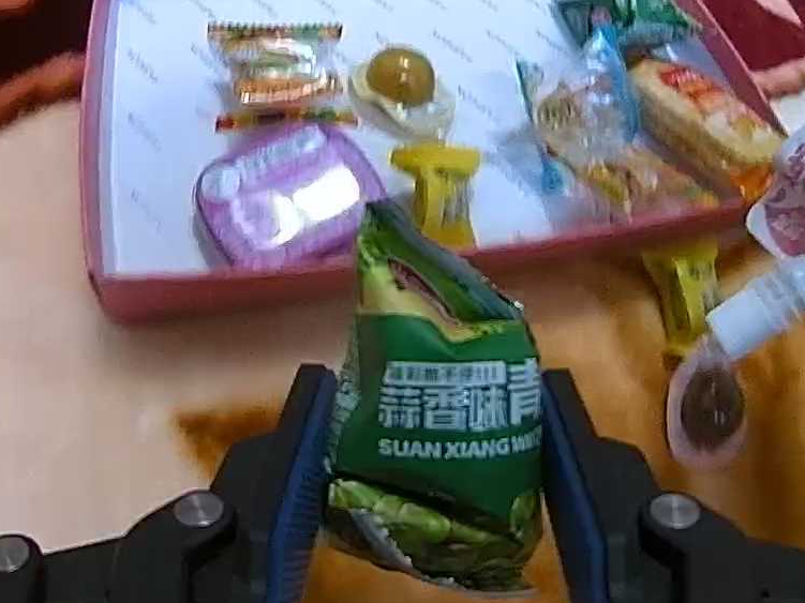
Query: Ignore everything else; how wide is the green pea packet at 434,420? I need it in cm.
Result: Side to side, the width of the green pea packet at 434,420 is about 3.1 cm.
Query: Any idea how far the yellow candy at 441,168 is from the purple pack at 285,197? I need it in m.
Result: The direct distance between the yellow candy at 441,168 and the purple pack at 285,197 works out to 0.054 m.
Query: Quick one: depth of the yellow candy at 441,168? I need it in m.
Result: The yellow candy at 441,168 sits 0.223 m from the camera.
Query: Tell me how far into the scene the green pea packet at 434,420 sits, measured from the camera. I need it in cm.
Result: The green pea packet at 434,420 is at a depth of 9.1 cm.
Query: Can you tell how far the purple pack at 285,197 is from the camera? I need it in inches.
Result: The purple pack at 285,197 sits 8.0 in from the camera.
